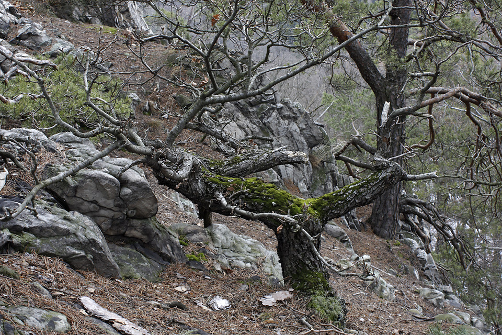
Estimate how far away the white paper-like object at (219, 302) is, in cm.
347.4
